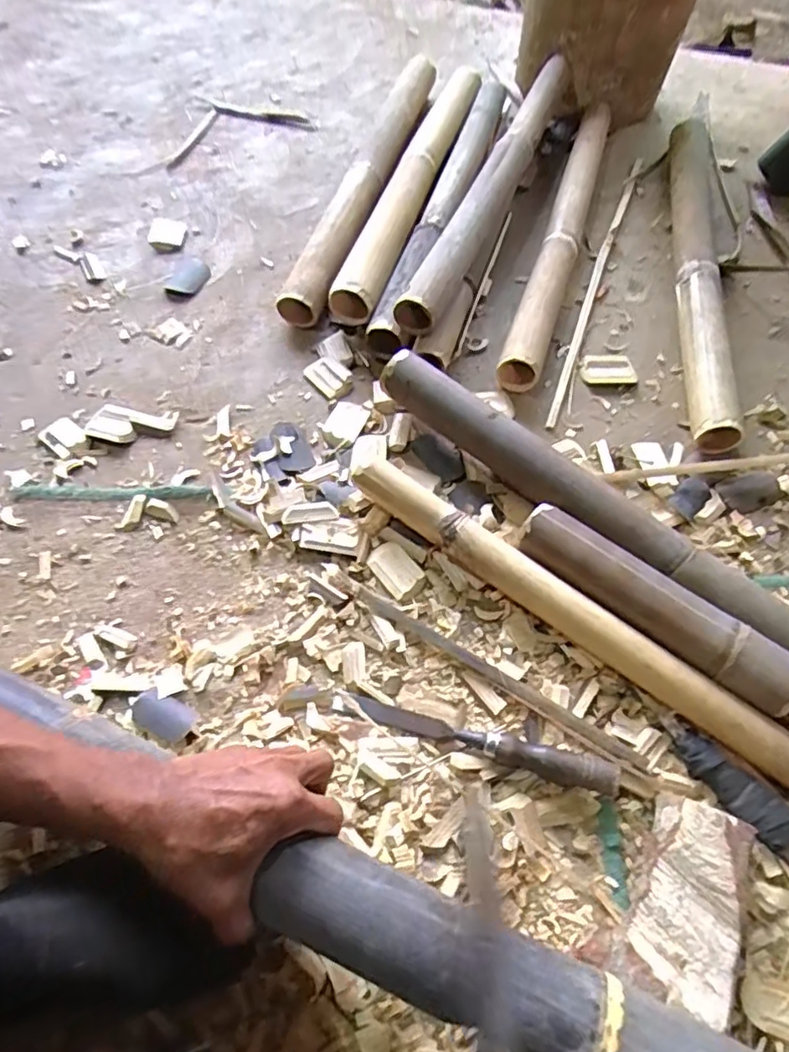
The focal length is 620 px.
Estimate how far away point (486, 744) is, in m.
0.512
